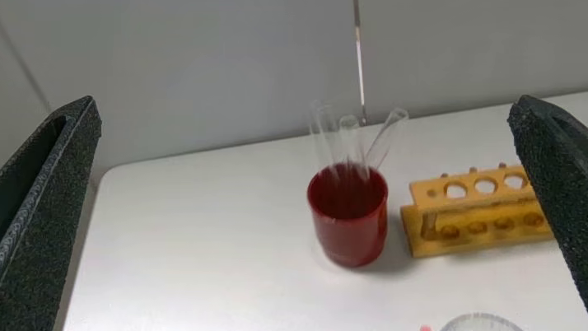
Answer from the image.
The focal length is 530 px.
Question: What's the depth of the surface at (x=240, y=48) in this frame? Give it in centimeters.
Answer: Approx. 64 centimeters

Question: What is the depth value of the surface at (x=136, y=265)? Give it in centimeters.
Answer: Approx. 64 centimeters

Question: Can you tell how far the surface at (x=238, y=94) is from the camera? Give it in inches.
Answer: Approx. 27 inches

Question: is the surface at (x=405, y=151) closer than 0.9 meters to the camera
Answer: Yep

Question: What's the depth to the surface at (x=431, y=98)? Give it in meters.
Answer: Approx. 0.72 meters

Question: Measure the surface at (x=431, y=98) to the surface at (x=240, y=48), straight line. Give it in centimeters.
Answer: Approx. 27 centimeters

